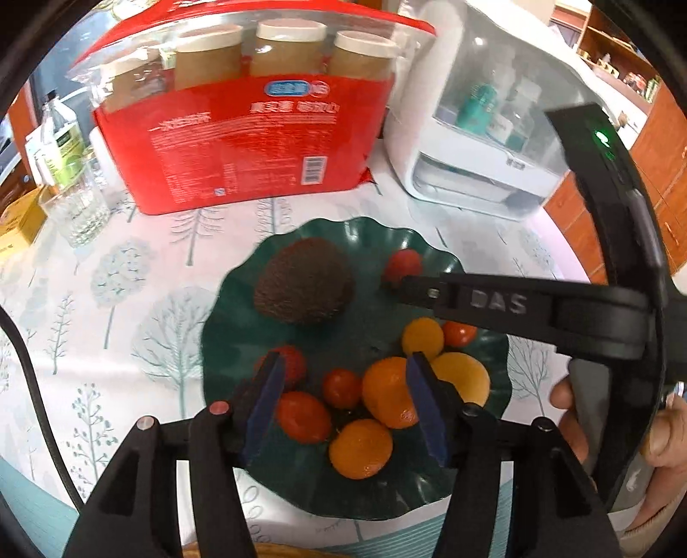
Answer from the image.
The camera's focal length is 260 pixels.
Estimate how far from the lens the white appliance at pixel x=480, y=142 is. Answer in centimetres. The camera is 21.9 centimetres from the white appliance at pixel x=480, y=142.
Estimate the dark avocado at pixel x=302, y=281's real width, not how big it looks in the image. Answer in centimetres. My estimate is 6.7 centimetres.
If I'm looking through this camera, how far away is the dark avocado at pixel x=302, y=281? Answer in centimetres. 16.6 centimetres.
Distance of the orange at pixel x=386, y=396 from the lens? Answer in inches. Around 5.7 inches.
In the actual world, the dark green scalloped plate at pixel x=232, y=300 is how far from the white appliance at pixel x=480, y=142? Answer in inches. They're about 11.2 inches apart.
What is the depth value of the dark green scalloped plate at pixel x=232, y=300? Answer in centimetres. The depth is 18.4 centimetres.
